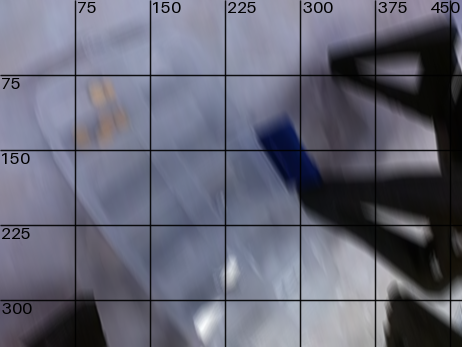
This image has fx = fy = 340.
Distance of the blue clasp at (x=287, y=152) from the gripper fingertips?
approx. 71 millimeters
